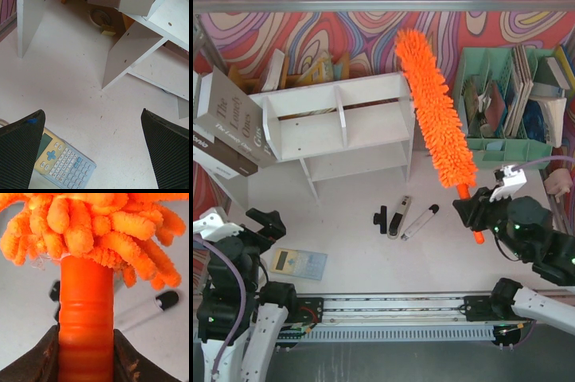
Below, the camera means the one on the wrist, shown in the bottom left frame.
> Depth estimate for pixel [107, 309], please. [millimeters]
About 119 millimeters.
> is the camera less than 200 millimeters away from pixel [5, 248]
Yep.
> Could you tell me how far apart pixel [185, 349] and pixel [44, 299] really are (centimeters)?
approx 26.4 centimeters
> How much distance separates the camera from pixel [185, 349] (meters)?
Depth: 0.415 meters.
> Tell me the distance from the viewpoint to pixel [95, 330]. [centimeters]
11.4 centimeters or so.
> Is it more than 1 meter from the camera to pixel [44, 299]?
Nope.
